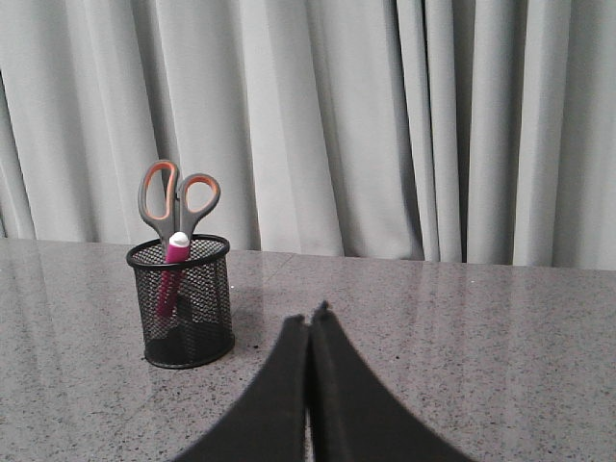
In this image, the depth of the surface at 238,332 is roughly 47.3 cm.
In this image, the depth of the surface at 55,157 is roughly 78.5 cm.
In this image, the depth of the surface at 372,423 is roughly 6.9 cm.
